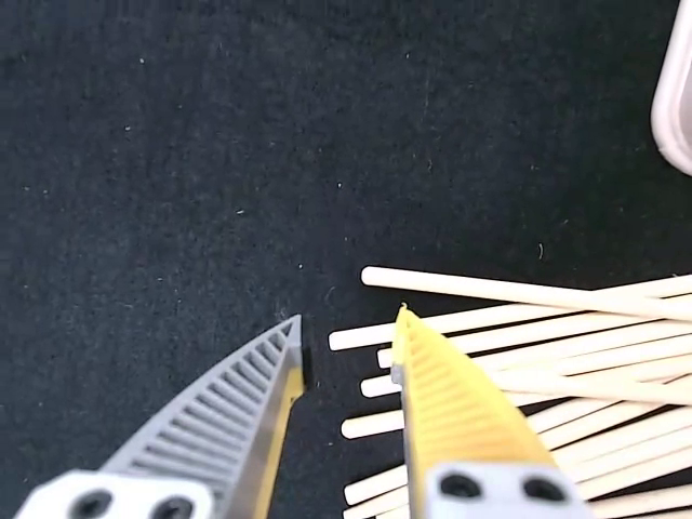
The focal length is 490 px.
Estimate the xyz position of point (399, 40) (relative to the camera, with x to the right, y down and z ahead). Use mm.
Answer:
(20, -64, 148)

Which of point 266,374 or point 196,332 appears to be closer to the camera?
point 266,374

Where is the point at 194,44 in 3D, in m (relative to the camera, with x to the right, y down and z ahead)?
(-0.043, -0.063, 0.150)

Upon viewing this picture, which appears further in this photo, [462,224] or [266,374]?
[462,224]

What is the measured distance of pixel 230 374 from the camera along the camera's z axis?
105 mm

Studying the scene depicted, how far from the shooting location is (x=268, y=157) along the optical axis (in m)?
0.153

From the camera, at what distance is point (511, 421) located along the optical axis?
9.1 cm

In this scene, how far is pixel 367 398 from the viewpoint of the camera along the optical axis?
0.526 feet

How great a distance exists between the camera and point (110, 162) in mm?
155

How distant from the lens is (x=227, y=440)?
0.087 m

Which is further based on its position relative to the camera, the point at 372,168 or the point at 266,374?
the point at 372,168

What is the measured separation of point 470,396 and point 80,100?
141 millimetres

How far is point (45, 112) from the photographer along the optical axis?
0.506 ft

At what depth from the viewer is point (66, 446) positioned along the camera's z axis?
0.166 metres

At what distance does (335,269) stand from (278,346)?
41 mm

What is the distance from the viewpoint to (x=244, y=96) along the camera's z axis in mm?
151

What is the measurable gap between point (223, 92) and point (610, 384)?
0.493ft

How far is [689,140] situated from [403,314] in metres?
0.099

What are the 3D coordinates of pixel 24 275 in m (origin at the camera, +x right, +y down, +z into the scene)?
(-0.101, 0.007, 0.160)

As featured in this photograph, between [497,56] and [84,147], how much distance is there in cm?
13.0

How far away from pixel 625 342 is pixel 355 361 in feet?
0.274
